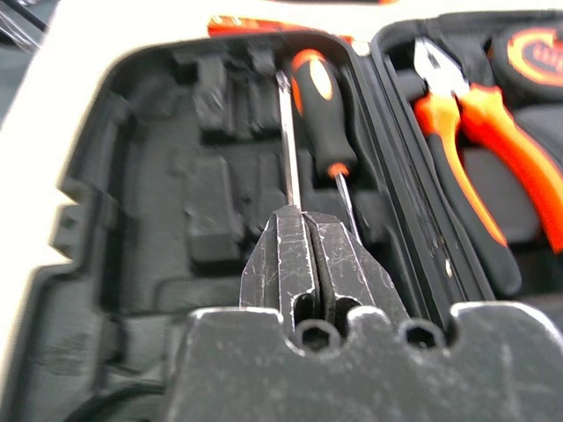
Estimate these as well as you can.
more distant: the surface at (x=83, y=191) or the surface at (x=177, y=323) - The surface at (x=83, y=191)
more distant: the surface at (x=523, y=177) or the surface at (x=470, y=389) - The surface at (x=523, y=177)
more distant: the surface at (x=398, y=166) or the surface at (x=64, y=350) - The surface at (x=398, y=166)
